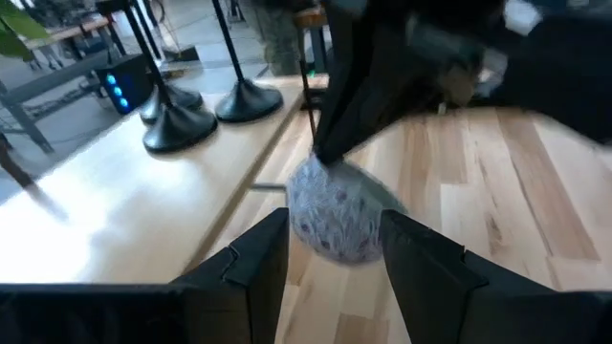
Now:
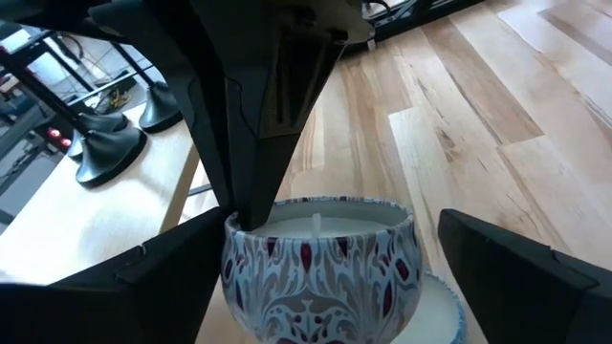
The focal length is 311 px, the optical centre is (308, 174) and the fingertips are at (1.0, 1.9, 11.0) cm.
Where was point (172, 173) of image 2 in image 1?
[235, 169]
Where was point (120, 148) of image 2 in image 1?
[192, 127]
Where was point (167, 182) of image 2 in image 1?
[229, 177]
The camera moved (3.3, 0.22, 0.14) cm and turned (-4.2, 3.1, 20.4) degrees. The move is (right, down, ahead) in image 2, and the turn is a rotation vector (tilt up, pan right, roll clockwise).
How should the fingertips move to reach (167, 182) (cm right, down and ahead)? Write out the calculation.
In image 1: (229, 177)
Lens distortion: small
Without the rotation = (229, 177) rotated by (4.2, -3.1, -20.4) degrees = (213, 185)
Parallax in x = 213 - 167 = 46 px
Pixels from centre = 213 - 308 = -95 px
Depth = (focal length * move right - pixels from centre * move ahead) / parallax = (311 * 3.3 - (-95) * 0.14) / 46 = (1026.3 - (-13.3)) / 46 = 1039.6 / 46 = 22.6 cm
Right of the camera = (x - centre x) * depth / focal length = (167 - 308) * 22.6 / 311 = -10.2 cm
Down from the camera = (y - centre y) * depth / focal length = (182 - 174) * 22.6 / 311 = 0.6 cm
Offset = (right, down, depth) - fingertips = (-10.2, 0.6, 22.6) - (1.0, 1.9, 11.0) = (-11.2, -1.3, 11.6) cm
Would closing now pinch that exact spot? no
